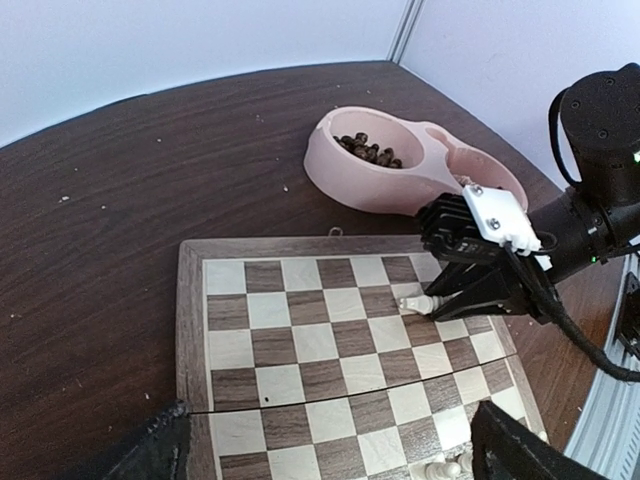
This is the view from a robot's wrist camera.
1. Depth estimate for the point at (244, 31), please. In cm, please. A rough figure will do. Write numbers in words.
Forty-nine centimetres
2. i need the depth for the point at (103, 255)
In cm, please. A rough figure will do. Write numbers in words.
Twenty-six centimetres
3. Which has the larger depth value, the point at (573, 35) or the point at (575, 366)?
The point at (573, 35)
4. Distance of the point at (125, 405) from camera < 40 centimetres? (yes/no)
Yes
